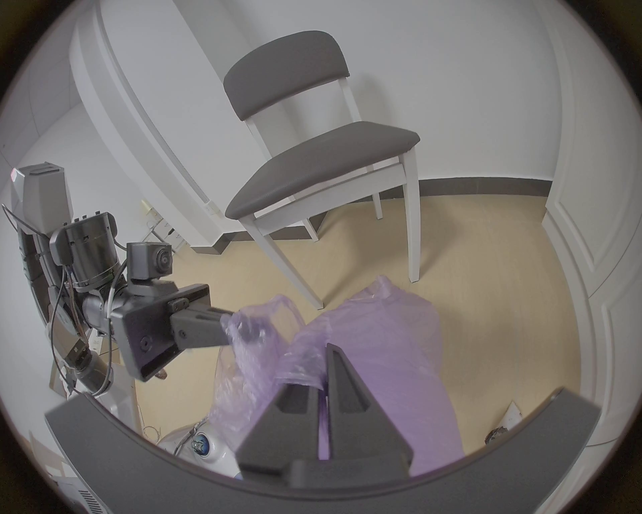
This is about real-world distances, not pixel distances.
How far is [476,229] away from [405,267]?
0.343m

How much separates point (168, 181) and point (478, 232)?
169.3 centimetres

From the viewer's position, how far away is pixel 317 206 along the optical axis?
32.0 cm

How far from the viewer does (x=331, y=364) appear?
7.3 cm

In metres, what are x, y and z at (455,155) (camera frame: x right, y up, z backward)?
(0.573, 0.432, -0.547)

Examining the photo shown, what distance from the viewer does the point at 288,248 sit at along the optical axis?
2.994 ft

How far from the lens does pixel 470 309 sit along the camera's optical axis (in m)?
0.381

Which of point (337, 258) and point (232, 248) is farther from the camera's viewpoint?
point (232, 248)

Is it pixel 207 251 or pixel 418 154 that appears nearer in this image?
pixel 418 154

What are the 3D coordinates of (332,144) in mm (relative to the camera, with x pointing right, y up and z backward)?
(25, 248, -335)

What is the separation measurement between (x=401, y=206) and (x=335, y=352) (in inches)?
33.03

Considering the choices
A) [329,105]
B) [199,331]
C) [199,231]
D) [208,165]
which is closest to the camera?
[199,331]

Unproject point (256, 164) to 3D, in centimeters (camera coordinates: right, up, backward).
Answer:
(-27.5, 40.0, -66.4)

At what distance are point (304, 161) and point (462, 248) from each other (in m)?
0.587

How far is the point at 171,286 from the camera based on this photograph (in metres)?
0.117

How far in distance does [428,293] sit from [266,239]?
0.483 metres

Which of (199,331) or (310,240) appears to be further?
(310,240)

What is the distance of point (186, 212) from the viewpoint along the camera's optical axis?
1.002 metres

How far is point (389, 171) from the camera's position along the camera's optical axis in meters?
0.277

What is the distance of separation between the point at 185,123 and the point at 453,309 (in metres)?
1.299

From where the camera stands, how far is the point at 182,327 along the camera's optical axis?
3.90 inches

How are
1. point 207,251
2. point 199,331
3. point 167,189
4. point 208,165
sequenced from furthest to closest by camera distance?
point 207,251, point 167,189, point 208,165, point 199,331

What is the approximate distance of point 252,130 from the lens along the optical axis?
0.500 m
